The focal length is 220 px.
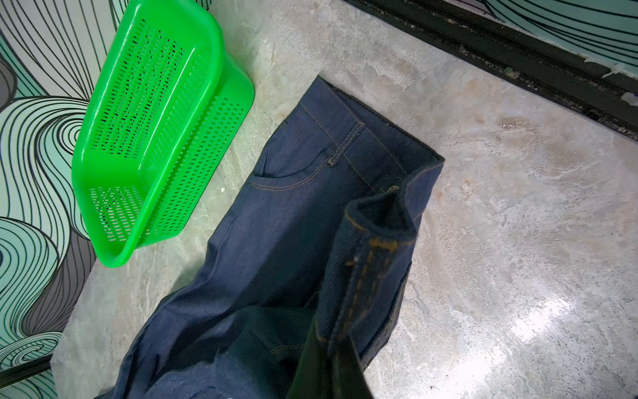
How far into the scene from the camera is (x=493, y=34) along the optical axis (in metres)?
0.227

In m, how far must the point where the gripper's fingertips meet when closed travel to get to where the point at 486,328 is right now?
0.197

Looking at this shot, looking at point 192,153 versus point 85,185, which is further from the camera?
point 85,185

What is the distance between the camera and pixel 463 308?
216mm

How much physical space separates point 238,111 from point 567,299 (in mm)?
413

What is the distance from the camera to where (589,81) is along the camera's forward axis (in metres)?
0.191

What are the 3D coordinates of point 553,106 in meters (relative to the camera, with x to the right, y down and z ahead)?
(0.199, -0.074, 0.198)

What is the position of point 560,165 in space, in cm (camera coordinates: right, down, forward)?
(20.0, -2.5, 19.2)

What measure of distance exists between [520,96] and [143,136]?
605 millimetres

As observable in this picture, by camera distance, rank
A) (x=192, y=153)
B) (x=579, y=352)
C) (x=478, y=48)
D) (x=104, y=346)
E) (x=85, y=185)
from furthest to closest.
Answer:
(x=104, y=346) > (x=85, y=185) > (x=192, y=153) > (x=478, y=48) > (x=579, y=352)

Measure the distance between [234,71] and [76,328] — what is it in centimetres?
77.0

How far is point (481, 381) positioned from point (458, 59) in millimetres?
294

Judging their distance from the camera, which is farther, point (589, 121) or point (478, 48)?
point (478, 48)

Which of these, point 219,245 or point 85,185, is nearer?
point 219,245

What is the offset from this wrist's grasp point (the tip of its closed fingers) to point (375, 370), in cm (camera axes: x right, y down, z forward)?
(5.4, 13.1, 15.3)

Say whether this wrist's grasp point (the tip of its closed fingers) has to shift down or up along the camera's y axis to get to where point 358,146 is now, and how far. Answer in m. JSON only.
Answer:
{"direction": "up", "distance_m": 0.106}

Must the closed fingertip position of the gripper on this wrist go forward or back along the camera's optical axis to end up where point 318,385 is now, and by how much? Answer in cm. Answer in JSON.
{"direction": "back", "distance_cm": 3.2}

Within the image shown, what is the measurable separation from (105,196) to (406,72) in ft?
1.787

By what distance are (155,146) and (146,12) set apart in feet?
0.710

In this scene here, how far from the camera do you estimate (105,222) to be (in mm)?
380

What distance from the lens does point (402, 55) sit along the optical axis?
25.8cm

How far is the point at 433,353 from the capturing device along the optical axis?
8.83 inches

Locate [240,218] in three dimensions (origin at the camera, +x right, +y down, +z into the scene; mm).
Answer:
(-128, 31, 331)

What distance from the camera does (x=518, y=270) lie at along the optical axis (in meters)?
0.200

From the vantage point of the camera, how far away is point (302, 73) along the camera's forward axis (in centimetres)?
31.7

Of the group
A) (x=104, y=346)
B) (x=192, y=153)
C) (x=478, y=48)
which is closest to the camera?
(x=478, y=48)

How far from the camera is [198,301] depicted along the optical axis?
34.7 cm
